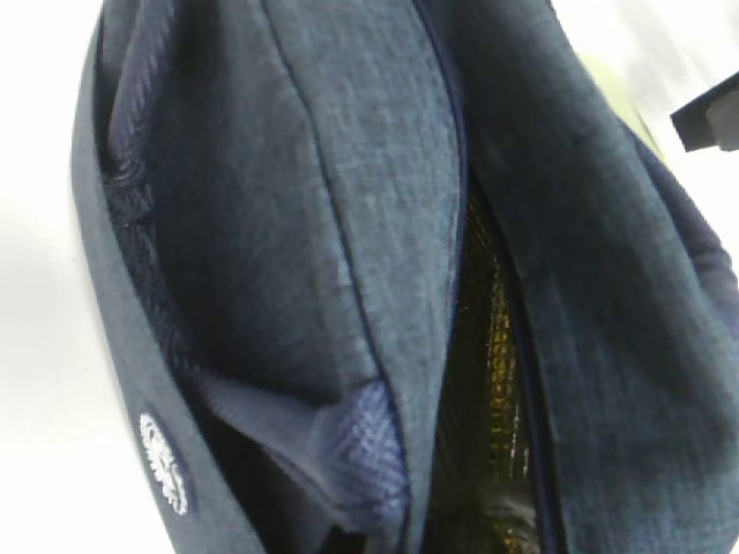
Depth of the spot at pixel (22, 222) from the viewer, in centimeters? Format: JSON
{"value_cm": 28.1}
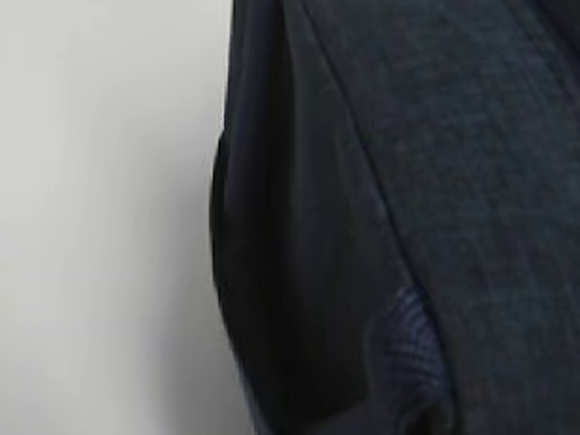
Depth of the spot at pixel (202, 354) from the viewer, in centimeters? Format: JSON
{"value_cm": 38.2}
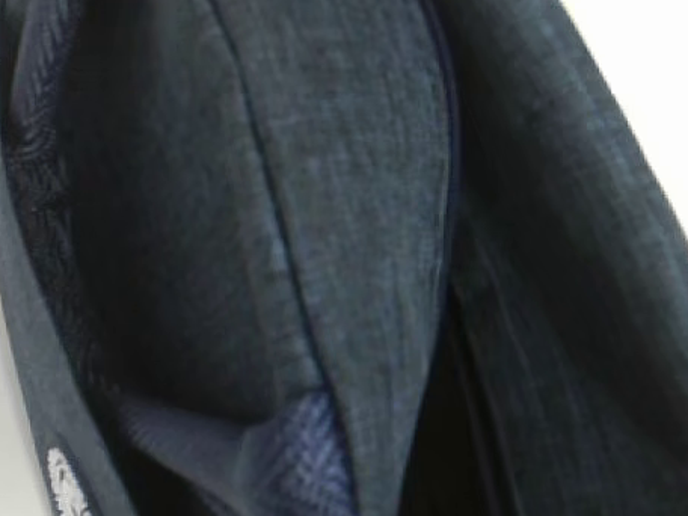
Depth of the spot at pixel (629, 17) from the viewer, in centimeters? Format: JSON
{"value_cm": 41.4}
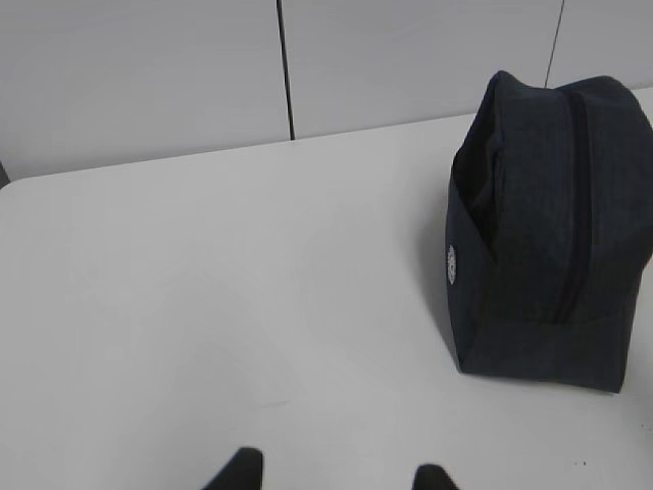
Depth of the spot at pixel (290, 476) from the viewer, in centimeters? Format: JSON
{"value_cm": 35.6}
